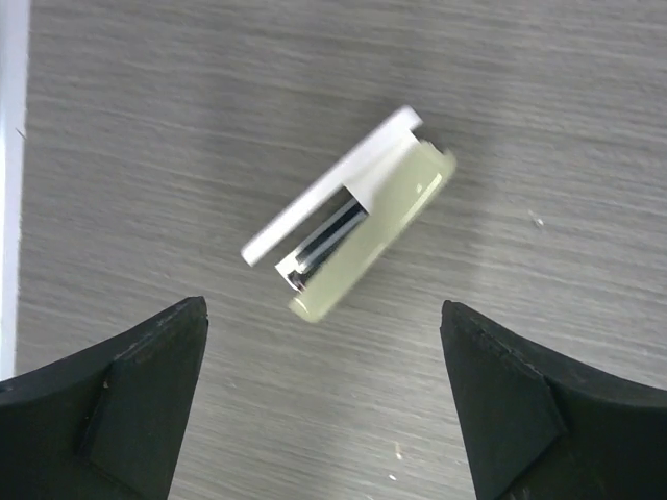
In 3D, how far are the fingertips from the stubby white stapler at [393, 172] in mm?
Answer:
79 millimeters.
